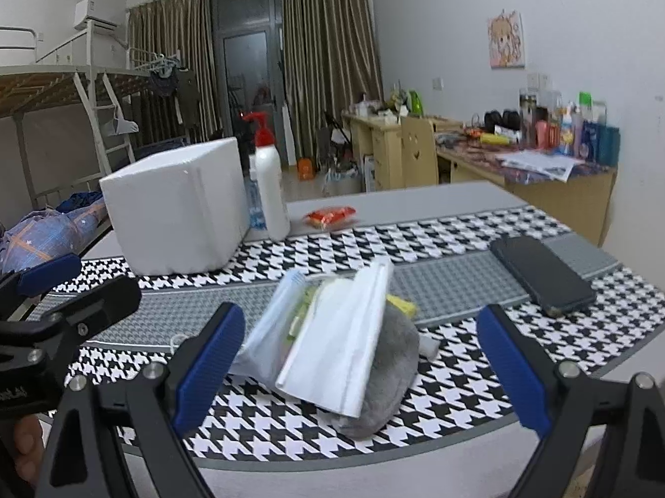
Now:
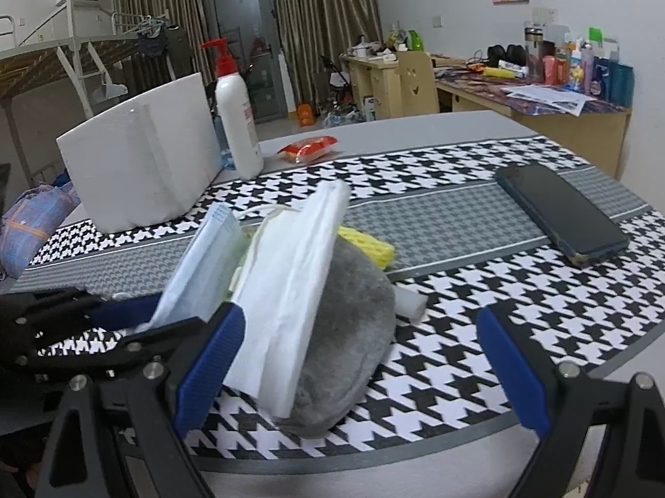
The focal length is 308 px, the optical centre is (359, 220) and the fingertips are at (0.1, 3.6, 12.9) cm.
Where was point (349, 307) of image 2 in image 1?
[389, 347]
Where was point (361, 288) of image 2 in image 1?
[399, 334]
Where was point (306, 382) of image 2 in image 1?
[366, 396]
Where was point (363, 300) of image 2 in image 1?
[399, 341]
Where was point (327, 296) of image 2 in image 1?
[380, 338]
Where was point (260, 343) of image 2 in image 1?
[334, 367]
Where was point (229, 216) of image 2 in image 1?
[303, 281]
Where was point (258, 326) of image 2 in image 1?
[332, 356]
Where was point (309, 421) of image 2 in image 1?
[366, 424]
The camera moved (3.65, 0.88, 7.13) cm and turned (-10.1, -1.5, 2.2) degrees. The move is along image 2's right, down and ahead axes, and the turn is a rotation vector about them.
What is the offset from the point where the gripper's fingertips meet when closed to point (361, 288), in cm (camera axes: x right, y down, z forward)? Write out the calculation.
In image 1: (399, 334)
Lens distortion: small
Corrected for the turn = (399, 334) rotated by (10.1, 1.5, -2.2) degrees = (408, 274)
Shift in x = 408 − 361 = 47 px
Pixels from centre = 408 − 359 = 49 px
Depth = (focal length × move right − pixels from centre × move ahead) ÷ shift = (308 × 3.65 − 49 × 7.13) ÷ 47 = (1124.2 − 349.37) ÷ 47 = 774.83 ÷ 47 = 16.5 cm
Right of the camera = (x − centre x) × depth ÷ focal length = (361 − 359) × 16.5 ÷ 308 = 0.1 cm
Down from the camera = (y − centre y) × depth ÷ focal length = (288 − 220) × 16.5 ÷ 308 = 3.6 cm
From the fingertips = (right, down, depth) − fingertips = (0.1, 3.6, 16.5) − (0.1, 3.6, 12.9) = (0.0, 0.0, 3.6) cm
If I closed now, would that point be between the fingertips? no
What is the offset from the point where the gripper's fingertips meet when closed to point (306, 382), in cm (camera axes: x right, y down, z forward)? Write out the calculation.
In image 1: (366, 396)
Lens distortion: too large to triangulate
Estimated depth ≈ 12.5 cm
Right of the camera ≈ -2.4 cm
Down from the camera ≈ 7.4 cm
From the fingertips = (right, down, depth) − fingertips = (-2.4, 7.4, 12.5) − (0.1, 3.6, 12.9) = (-2.5, 3.8, -0.4) cm
If I closed now, would that point be between the fingertips? no
